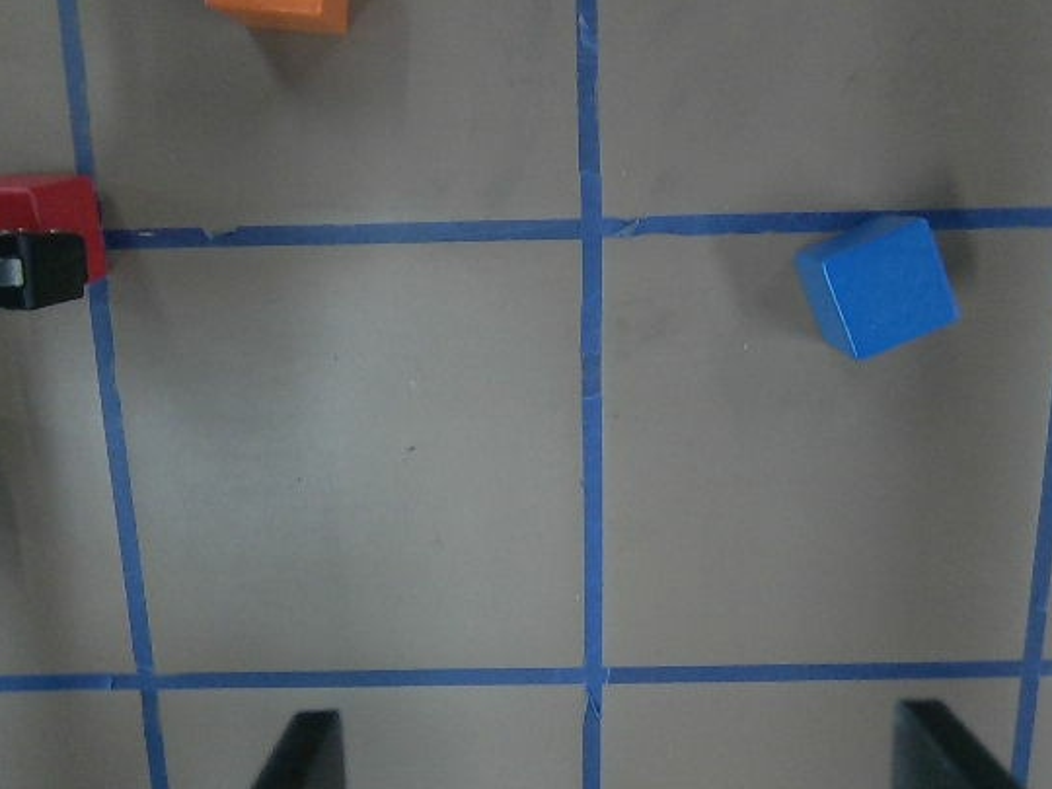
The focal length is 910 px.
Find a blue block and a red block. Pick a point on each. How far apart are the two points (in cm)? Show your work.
Blue block: at (873, 281), depth ≈ 39.6 cm
Red block: at (10, 203), depth ≈ 39.1 cm
Difference across the image ≈ 37.6 cm
Depth difference = 39.6 − 39.1 = 0.5 cm
Total distance = √(difference across the image² + depth difference²) = √(37.6² + 0.5²) = 37.6 cm
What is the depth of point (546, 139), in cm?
43.4
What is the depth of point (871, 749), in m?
0.502
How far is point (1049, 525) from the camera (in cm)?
47.3
